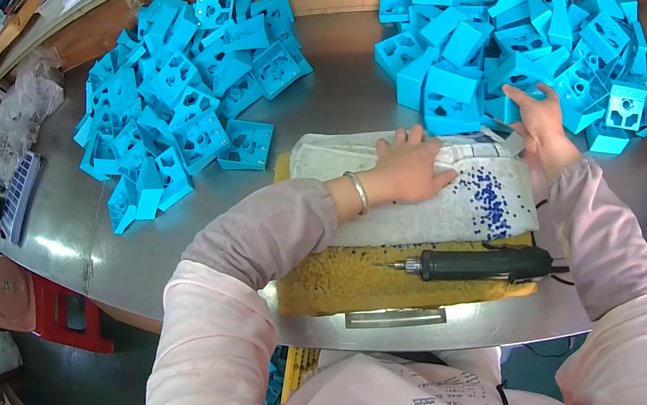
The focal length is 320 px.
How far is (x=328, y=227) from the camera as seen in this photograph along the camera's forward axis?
0.350m

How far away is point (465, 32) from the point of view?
1.576 ft

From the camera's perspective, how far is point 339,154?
48.0 centimetres

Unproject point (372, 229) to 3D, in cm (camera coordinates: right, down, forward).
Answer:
(6.7, 3.7, 44.1)

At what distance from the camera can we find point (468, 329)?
1.320 ft

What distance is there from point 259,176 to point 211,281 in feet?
0.991

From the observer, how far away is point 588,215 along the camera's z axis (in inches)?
9.92

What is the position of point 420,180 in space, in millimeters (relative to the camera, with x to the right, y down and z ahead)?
(123, -28, 400)

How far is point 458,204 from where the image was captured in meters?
0.422

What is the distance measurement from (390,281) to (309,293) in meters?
0.115

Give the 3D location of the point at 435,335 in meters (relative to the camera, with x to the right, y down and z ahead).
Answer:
(0.149, 0.192, 0.412)

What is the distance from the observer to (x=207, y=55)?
0.595 m

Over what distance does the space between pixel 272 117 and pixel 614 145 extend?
0.651 meters

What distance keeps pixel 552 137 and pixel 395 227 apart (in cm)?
24.2

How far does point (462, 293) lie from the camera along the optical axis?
15.90 inches

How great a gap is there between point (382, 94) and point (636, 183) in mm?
550

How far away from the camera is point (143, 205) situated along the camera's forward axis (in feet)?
1.743

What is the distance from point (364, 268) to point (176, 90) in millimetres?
468
